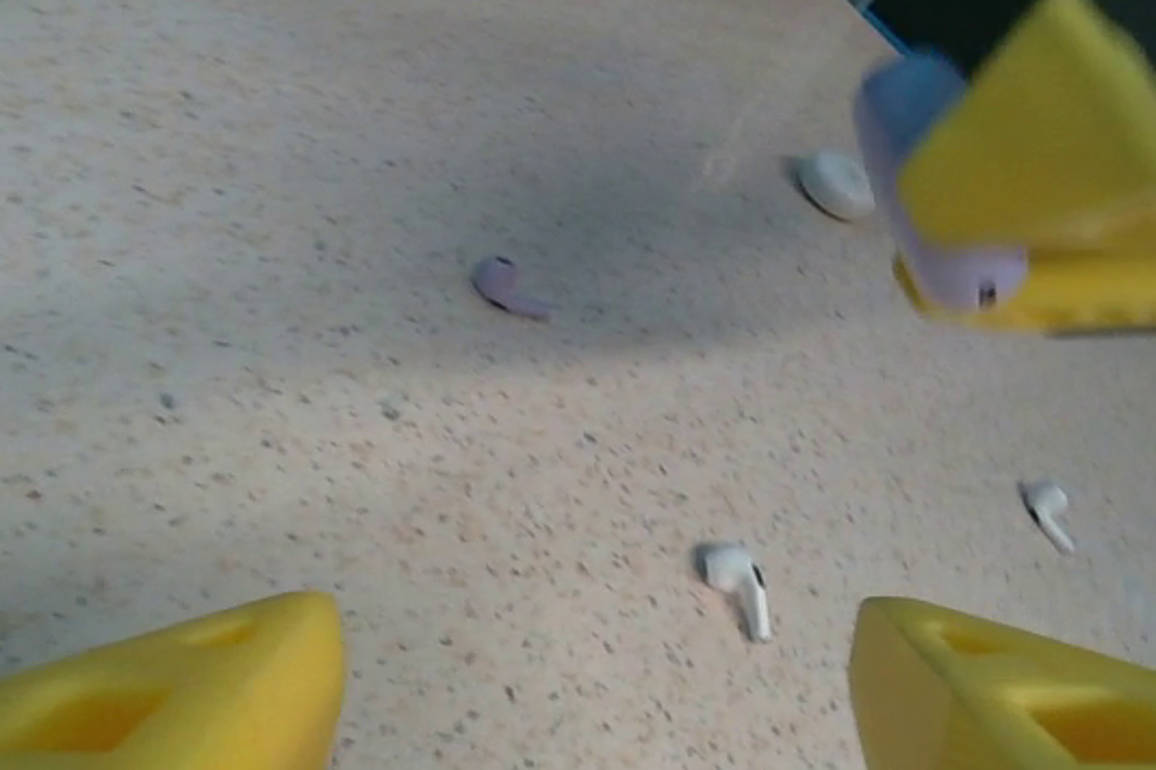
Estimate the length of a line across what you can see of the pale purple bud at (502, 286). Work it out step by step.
Actual size: about 2.7 cm
Edges: (483, 261), (527, 317)
Apparent size = sqrt((527 - 483)^2 + (317 - 261)^2) = 71 px
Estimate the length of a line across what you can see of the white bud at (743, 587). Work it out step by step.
Actual size: about 3.1 cm
Edges: (708, 543), (769, 619)
Apparent size = sqrt((769 - 708)^2 + (619 - 543)^2) = 97 px
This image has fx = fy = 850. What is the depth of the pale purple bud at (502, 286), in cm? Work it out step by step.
Depth = focal length * actual size / apparent size = 850 * 2.7 / 71 = 32.3 cm
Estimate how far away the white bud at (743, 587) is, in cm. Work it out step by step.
Depth = focal length * actual size / apparent size = 850 * 3.1 / 97 = 27.2 cm
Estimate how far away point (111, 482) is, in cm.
21.5
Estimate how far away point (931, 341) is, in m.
0.46
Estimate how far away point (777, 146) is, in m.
0.53
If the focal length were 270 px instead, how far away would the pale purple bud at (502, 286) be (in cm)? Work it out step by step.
Depth = focal length * actual size / apparent size = 270 * 2.7 / 71 = 10.3 cm
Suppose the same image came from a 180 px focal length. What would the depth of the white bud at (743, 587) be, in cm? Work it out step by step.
Depth = focal length * actual size / apparent size = 180 * 3.1 / 97 = 5.8 cm
